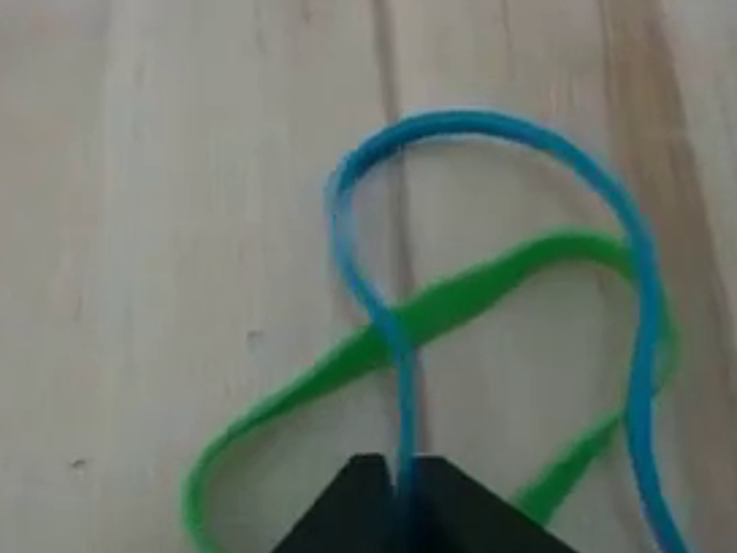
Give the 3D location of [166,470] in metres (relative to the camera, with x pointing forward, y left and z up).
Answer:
(0.111, 0.026, -0.025)

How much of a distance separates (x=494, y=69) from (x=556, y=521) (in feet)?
0.227

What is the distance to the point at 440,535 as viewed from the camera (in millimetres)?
84

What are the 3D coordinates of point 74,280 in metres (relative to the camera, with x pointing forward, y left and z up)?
(0.121, 0.041, -0.001)

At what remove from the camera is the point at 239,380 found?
0.382ft

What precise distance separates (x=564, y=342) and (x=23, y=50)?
93 millimetres

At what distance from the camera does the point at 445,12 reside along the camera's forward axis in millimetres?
143

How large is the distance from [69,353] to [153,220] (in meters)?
0.022

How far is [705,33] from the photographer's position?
145 mm

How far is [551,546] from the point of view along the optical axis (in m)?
0.078

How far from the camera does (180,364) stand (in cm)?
11.7

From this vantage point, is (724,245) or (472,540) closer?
(472,540)

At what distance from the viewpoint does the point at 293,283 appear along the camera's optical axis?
0.123 metres

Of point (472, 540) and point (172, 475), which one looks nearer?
point (472, 540)

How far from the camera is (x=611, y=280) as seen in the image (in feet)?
0.414

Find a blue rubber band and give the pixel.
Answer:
(491, 147)

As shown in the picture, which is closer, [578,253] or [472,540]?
[472,540]

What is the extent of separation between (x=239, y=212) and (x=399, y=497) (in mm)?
50
